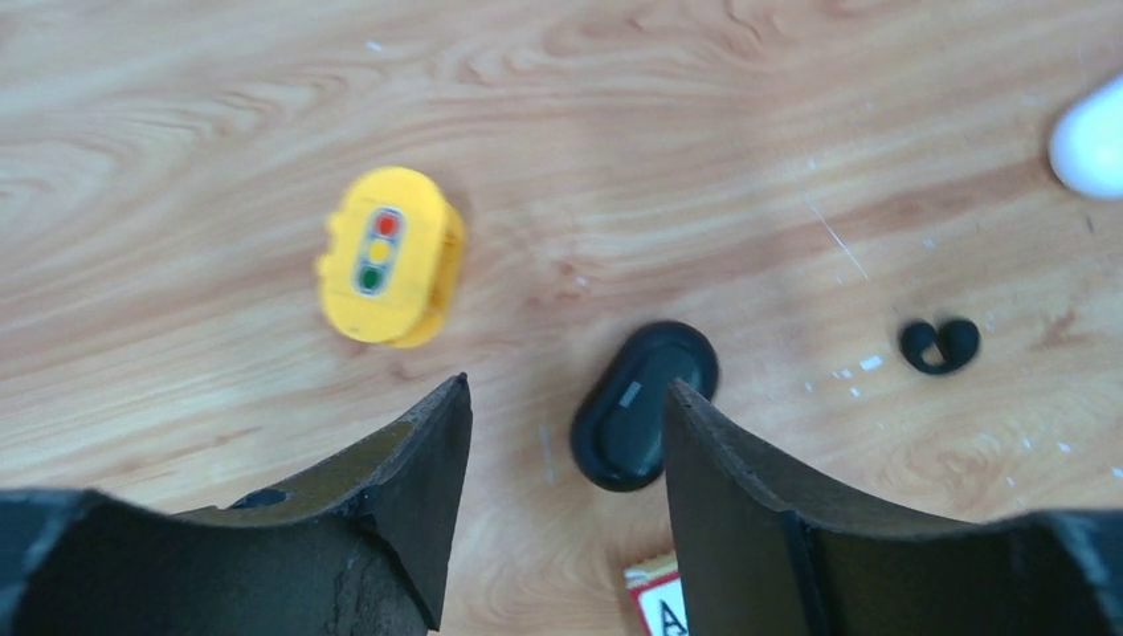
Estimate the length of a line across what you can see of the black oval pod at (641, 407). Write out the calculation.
Physical size: about 6.5 cm
Edges: (593, 480), (694, 330)
Size in pixels = sqrt((694 - 593)^2 + (480 - 330)^2) = 181 px
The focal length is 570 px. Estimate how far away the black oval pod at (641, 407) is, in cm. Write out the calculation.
Distance from the camera = focal length * physical size / size in pixels = 570 * 6.5 / 181 = 20.5 cm
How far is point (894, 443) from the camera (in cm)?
22.0
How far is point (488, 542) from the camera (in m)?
0.220
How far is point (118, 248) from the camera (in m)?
0.235
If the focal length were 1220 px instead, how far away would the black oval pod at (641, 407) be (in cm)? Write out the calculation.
Distance from the camera = focal length * physical size / size in pixels = 1220 * 6.5 / 181 = 43.8 cm
